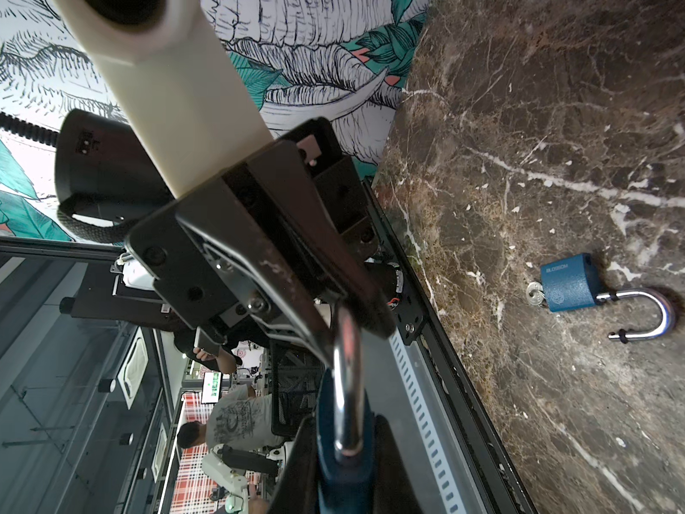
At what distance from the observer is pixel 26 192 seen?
605mm

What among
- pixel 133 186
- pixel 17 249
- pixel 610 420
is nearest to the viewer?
pixel 133 186

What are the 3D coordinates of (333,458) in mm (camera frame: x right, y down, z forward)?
(-2, 46, 69)

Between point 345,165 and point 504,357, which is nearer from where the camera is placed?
point 345,165

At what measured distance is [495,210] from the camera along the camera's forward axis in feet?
1.035

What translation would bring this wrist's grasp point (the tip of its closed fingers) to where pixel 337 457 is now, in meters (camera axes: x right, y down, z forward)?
(0.001, -0.008, -0.024)

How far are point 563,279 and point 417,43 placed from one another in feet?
1.567

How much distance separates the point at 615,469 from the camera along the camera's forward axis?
0.631 ft

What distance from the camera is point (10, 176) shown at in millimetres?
582

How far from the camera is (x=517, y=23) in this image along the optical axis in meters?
0.315

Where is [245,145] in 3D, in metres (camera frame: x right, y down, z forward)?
(-0.043, -0.045, 0.127)

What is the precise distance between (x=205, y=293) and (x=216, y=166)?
5.2cm

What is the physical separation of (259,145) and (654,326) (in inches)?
10.13

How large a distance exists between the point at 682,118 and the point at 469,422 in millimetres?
296

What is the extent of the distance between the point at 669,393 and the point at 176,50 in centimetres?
29.9

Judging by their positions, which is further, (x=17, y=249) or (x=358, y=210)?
(x=17, y=249)

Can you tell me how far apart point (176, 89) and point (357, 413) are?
117 mm

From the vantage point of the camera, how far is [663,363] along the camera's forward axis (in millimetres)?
176

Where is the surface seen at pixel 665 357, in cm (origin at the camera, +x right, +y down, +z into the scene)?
(19.9, 5.7, 17.6)

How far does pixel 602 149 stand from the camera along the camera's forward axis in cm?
22.3

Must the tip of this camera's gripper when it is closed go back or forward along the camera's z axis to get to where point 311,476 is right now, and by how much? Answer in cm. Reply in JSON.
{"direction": "back", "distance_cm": 2.8}

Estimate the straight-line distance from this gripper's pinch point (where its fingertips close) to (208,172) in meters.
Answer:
0.109

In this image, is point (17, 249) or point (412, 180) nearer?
point (412, 180)

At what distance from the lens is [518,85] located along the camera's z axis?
0.305 meters

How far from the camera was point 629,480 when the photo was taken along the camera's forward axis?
185mm

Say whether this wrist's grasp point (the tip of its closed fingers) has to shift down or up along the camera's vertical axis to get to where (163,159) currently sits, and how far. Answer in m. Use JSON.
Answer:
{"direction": "up", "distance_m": 0.090}

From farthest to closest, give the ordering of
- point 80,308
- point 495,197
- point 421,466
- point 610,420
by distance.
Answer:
point 80,308 > point 421,466 > point 495,197 > point 610,420
